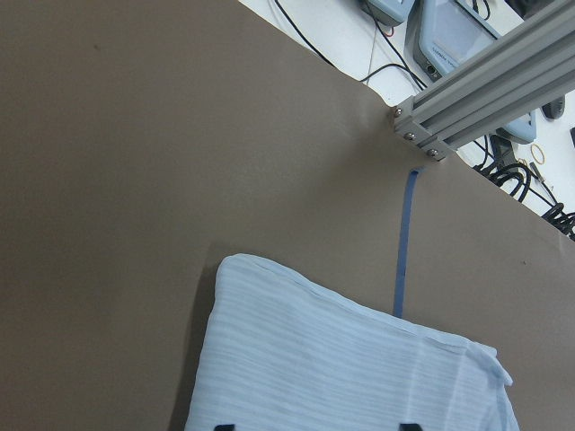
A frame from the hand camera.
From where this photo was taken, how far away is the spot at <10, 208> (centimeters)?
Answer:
21.2 centimeters, roughly.
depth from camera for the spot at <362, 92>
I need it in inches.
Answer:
It's about 15.6 inches away.
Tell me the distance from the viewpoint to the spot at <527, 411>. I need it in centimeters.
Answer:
38.9 centimeters, roughly.
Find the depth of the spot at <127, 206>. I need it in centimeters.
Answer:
Approximately 24.5 centimeters.
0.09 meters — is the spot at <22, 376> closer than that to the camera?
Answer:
No.
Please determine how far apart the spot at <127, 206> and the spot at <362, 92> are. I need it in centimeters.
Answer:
Looks like 25.2 centimeters.
